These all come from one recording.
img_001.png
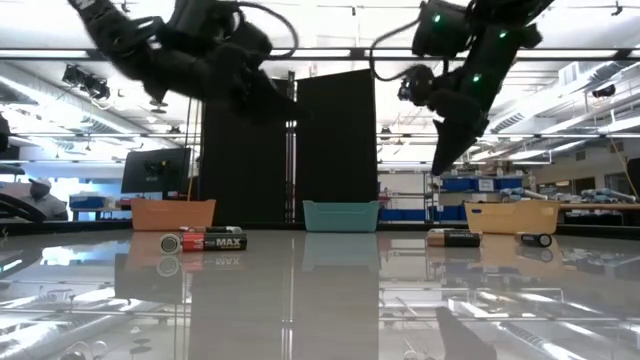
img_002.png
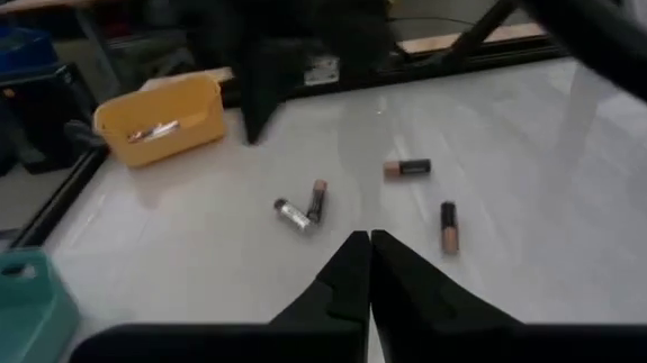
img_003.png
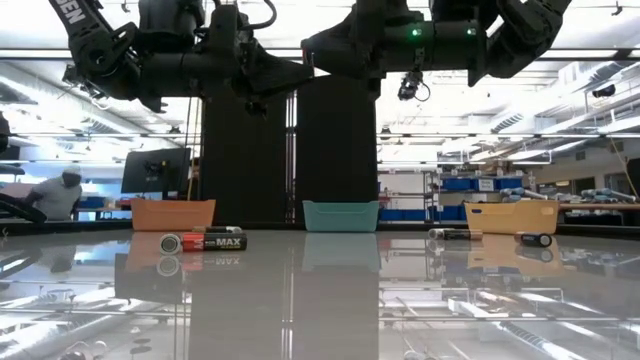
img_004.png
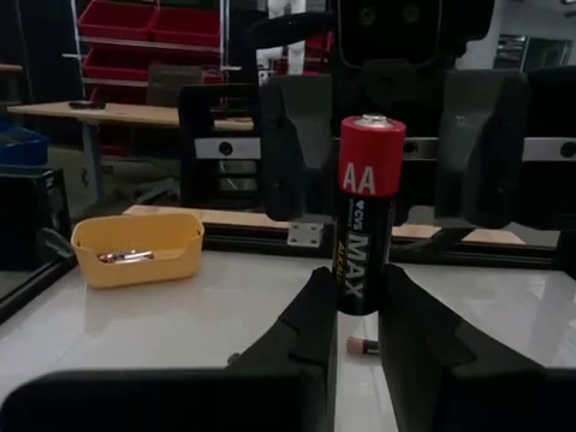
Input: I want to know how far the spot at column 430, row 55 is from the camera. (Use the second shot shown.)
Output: 572 mm
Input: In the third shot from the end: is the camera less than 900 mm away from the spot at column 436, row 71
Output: Yep
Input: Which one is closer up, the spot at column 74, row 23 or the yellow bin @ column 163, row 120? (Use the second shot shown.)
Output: The yellow bin @ column 163, row 120
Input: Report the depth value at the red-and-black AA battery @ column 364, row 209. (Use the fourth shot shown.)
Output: 87 mm
